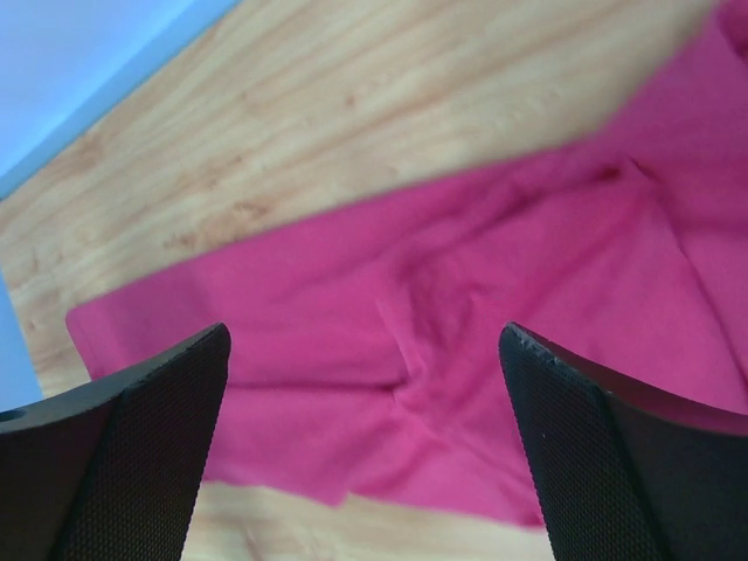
> Do you know how far the fingertips are from the pink cloth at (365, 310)? Tell me briefly.
approx 14.3 cm
